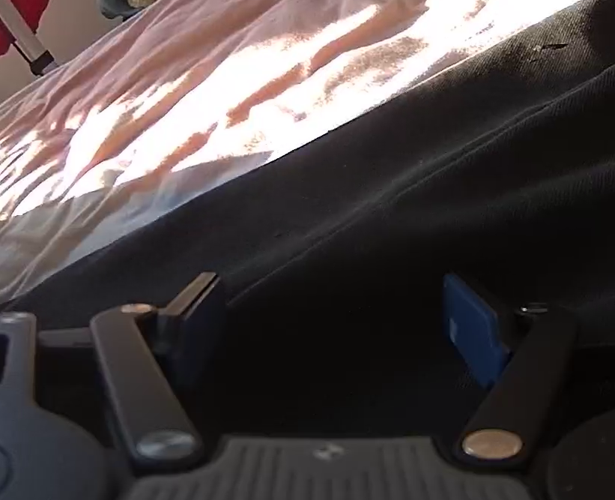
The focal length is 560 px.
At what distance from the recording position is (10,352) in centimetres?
7.8

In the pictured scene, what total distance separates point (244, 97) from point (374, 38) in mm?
90

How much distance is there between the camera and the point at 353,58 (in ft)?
1.04

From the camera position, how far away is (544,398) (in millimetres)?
69

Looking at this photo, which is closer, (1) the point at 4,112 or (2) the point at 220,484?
(2) the point at 220,484

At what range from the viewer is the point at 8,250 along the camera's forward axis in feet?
1.17

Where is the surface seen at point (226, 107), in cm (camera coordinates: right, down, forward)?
(-5.2, -8.9, 34.2)

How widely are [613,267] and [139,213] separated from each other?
9.93 inches

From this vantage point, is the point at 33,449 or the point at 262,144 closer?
the point at 33,449

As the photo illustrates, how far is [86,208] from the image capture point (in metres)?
0.34

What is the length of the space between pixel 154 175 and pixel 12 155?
0.689 ft

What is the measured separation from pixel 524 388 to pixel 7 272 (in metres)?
0.35

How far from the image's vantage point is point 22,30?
0.98 meters

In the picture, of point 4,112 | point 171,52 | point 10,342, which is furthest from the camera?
point 4,112

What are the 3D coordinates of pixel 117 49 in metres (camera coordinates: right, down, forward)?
(-0.186, -0.188, 0.493)

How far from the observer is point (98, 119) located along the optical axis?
41.7 centimetres

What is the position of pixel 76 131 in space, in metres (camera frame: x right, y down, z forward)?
(-0.192, -0.092, 0.427)

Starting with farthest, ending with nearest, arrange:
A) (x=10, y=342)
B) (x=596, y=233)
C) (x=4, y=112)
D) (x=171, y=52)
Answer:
(x=4, y=112), (x=171, y=52), (x=596, y=233), (x=10, y=342)

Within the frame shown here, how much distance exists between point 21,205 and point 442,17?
33.1 cm

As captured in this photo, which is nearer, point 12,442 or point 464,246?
point 12,442

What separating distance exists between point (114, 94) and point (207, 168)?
0.602ft

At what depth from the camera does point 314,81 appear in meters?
0.32

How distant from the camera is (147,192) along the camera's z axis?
1.057 feet
